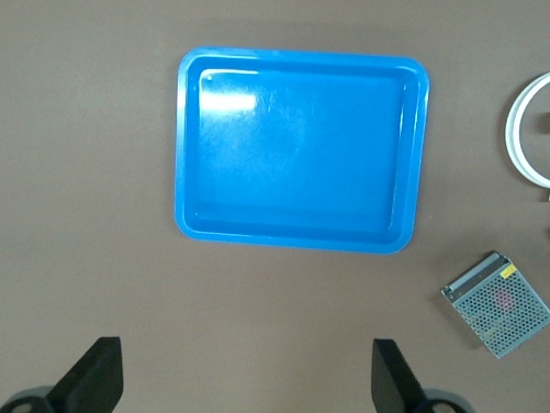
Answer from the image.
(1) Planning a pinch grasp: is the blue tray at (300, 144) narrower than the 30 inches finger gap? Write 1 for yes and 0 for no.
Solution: 1
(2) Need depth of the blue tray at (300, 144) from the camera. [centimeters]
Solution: 60.2 centimeters.
